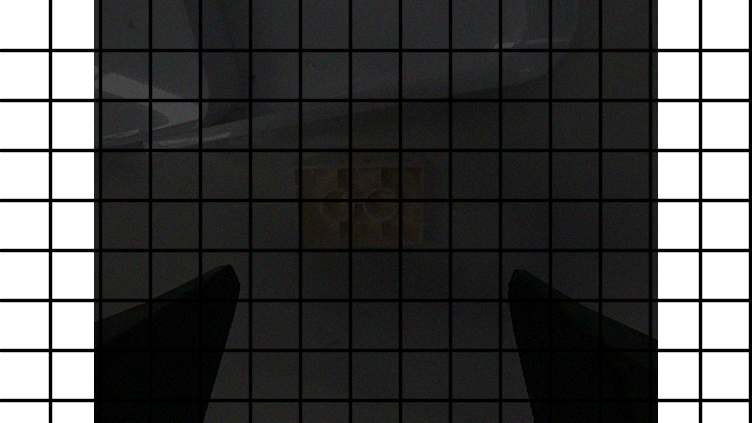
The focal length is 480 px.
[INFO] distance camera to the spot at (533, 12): 6.8 inches
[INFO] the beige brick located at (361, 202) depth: 7.0 inches
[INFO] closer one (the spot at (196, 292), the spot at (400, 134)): the spot at (196, 292)
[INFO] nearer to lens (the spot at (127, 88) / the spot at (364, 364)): the spot at (127, 88)
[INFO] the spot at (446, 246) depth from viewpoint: 8.0 inches
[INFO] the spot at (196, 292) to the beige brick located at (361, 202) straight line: 2.9 inches
